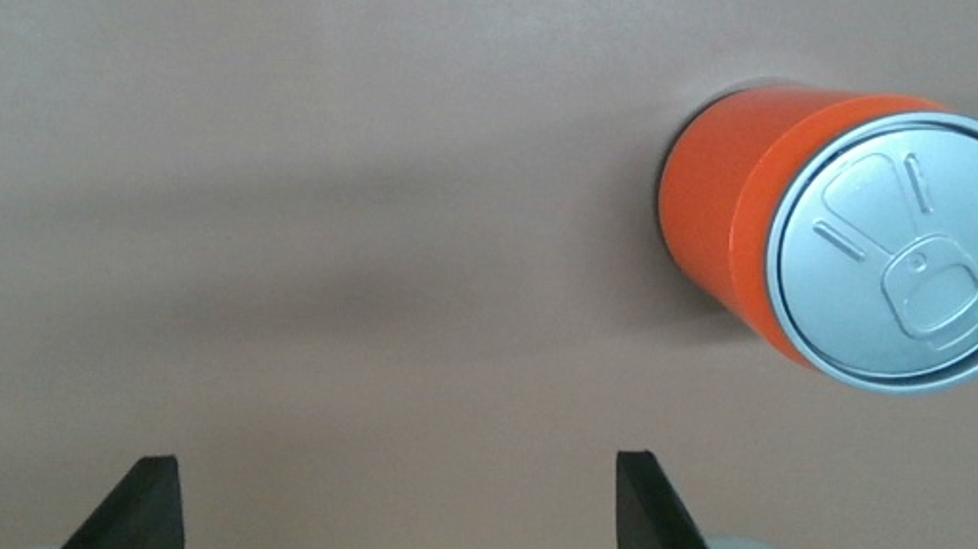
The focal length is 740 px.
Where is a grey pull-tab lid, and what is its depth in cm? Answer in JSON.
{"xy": [910, 243], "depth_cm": 41.6}
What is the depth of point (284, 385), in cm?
65.4
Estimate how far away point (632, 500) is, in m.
0.135
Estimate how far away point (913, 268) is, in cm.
41.7
